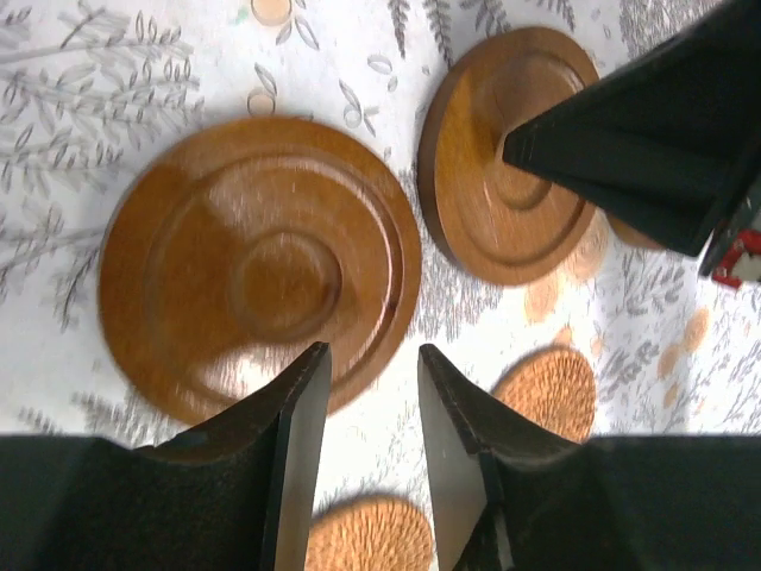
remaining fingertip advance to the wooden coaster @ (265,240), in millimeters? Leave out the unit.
25

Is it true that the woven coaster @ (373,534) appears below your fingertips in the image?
yes

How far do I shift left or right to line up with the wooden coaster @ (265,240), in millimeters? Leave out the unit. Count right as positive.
-34

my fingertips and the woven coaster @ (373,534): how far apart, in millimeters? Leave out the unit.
113

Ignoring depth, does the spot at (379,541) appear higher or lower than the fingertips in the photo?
lower

